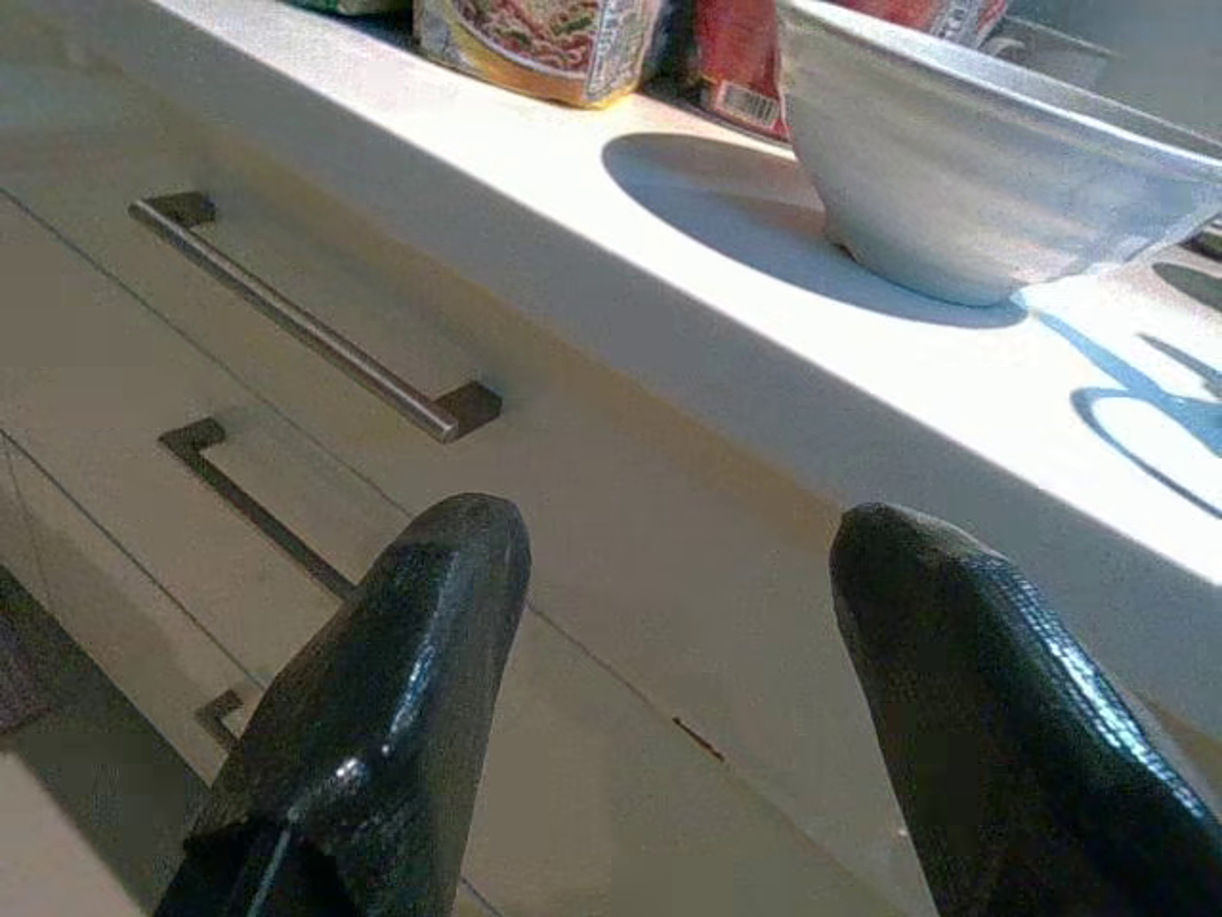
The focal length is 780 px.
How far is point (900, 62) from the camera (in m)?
0.20
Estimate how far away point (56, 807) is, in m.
0.77
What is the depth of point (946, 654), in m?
0.07
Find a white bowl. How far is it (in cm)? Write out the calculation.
Pixel: (974, 176)
Edges: (787, 112), (1155, 245)
Span in the image = sqrt((1155 - 787)^2 + (245 - 112)^2) = 391 px
Real span: about 11.7 cm
Distance from the camera = focal length * real span / span in the image = 780 * 11.7 / 391 = 23.3 cm
